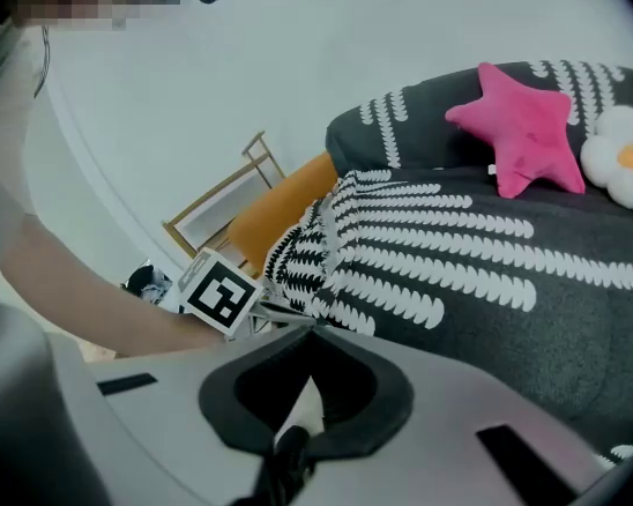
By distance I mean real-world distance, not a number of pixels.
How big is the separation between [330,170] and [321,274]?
20.30 inches

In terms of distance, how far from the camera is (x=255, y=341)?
0.086 m

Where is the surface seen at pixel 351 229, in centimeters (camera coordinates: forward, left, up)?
(40.8, -8.4, 5.6)

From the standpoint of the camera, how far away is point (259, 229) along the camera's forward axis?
1.871ft

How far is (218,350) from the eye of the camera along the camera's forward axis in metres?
0.073

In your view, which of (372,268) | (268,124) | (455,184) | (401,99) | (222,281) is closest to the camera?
(222,281)

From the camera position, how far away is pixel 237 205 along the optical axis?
113.9 cm

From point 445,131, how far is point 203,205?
1.301 metres

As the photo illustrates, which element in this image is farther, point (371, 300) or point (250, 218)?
point (250, 218)

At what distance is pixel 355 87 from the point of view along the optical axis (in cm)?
52.7

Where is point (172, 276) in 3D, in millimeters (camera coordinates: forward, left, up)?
(948, 939, -167)

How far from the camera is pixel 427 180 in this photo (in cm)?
44.4

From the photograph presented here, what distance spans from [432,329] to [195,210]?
128.1 cm

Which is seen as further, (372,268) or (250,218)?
(250,218)

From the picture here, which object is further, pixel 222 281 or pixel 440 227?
pixel 440 227

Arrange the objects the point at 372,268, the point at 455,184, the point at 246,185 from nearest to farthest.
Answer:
the point at 372,268, the point at 455,184, the point at 246,185

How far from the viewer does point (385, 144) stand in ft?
1.837

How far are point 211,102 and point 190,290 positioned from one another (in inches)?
55.91

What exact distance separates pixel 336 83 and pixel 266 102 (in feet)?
1.683

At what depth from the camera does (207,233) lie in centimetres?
105.2

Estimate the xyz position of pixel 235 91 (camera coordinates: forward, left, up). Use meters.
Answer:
(0.847, 0.560, 1.096)

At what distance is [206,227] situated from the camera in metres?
1.038

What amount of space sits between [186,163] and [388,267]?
1.263 meters
